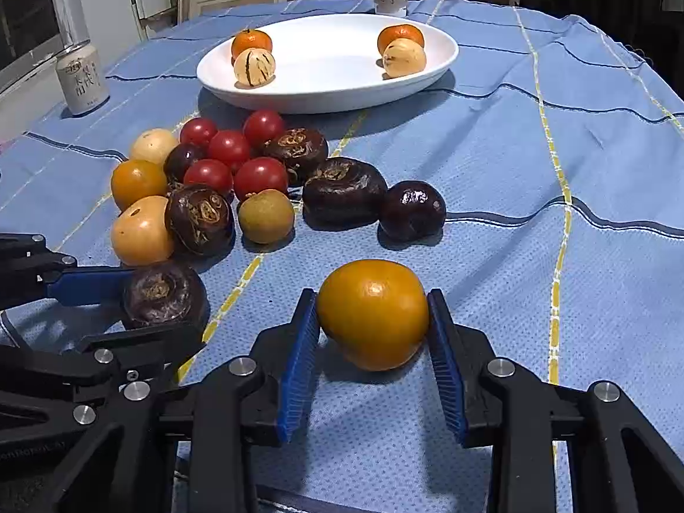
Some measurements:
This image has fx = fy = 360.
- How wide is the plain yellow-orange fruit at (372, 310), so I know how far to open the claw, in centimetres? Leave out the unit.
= 3.3
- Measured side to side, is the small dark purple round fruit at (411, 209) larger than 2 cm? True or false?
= true
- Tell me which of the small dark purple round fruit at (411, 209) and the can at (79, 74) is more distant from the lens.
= can
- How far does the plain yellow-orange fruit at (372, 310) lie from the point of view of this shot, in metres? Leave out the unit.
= 0.104
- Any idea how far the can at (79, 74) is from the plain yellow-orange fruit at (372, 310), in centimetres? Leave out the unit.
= 47.1
